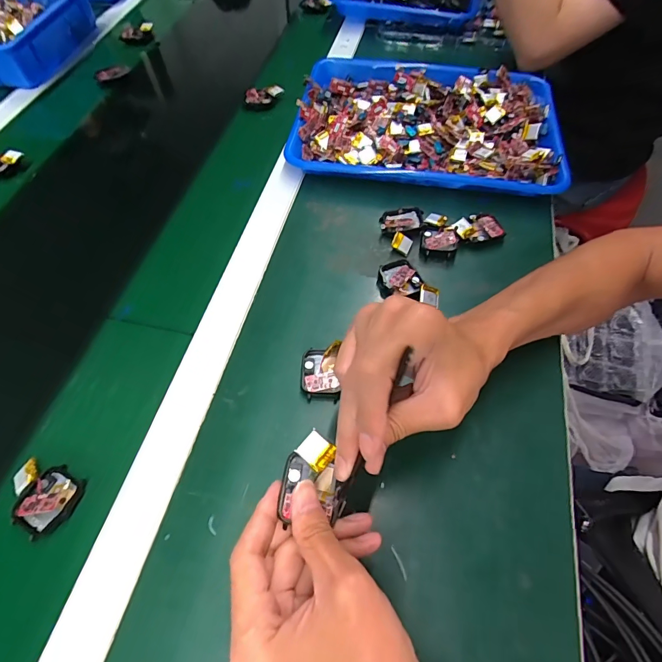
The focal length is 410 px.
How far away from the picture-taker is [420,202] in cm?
47.2

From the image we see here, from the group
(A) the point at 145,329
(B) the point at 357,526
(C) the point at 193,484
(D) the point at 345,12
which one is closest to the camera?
(B) the point at 357,526

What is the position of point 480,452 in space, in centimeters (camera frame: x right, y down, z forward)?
(12.1, 9.8, 32.8)

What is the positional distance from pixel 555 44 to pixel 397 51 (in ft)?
0.83

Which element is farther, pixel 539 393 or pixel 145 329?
pixel 145 329

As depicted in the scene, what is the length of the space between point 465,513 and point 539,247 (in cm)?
29.6

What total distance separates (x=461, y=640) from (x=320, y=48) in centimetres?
97.5

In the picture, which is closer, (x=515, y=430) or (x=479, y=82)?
(x=515, y=430)

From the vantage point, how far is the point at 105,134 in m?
1.25

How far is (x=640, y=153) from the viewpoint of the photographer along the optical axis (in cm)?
76.1

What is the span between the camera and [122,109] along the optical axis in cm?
122.3

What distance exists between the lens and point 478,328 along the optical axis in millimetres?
287

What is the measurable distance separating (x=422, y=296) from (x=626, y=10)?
610 mm

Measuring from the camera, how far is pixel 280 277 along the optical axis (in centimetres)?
42.3

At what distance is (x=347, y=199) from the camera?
0.48 m

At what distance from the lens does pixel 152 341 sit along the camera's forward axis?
0.39 metres

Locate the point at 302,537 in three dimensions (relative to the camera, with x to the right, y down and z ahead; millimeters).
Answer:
(-16, 116, 227)

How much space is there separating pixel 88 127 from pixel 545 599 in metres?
1.51

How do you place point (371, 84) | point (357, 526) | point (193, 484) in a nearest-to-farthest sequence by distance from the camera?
point (357, 526), point (193, 484), point (371, 84)

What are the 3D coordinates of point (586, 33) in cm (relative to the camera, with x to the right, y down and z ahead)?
(41.8, -48.6, 66.1)

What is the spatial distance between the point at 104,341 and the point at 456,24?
71.5cm

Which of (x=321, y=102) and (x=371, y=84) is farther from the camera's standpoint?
(x=371, y=84)

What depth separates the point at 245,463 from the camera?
32.2 cm
